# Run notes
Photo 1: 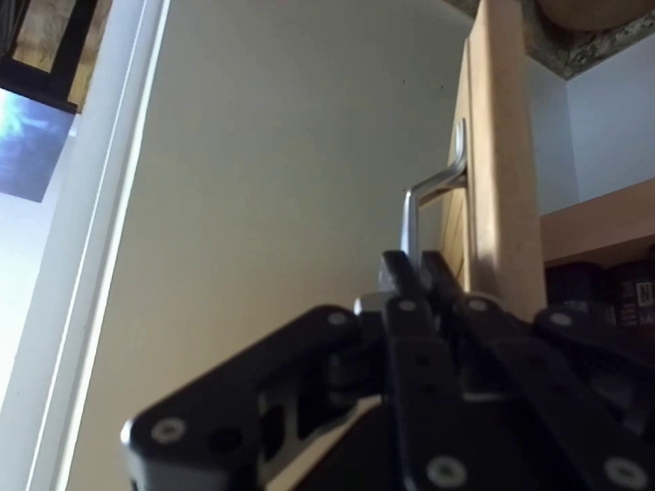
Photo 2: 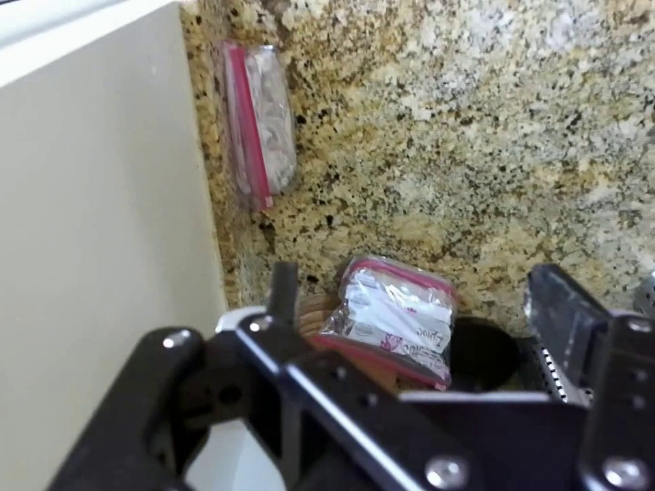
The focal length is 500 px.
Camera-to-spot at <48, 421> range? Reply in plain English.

That's 11.0 inches.

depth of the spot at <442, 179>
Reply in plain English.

The depth is 25.0 inches.

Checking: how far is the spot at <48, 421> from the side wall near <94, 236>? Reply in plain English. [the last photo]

Approximately 4.5 inches.

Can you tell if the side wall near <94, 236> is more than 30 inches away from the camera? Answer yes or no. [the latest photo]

No.

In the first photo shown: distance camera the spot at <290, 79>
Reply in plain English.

That's 20.2 inches.

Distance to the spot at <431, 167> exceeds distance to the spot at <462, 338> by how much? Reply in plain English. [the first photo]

Looks like 18.5 inches.

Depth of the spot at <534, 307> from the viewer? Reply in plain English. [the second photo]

Maybe 6.3 inches.

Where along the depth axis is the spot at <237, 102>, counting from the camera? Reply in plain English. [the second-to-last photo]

Around 18.4 inches.

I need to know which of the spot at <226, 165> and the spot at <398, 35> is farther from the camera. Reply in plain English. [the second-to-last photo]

the spot at <398, 35>

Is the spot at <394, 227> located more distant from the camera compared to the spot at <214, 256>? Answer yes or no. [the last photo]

Yes.

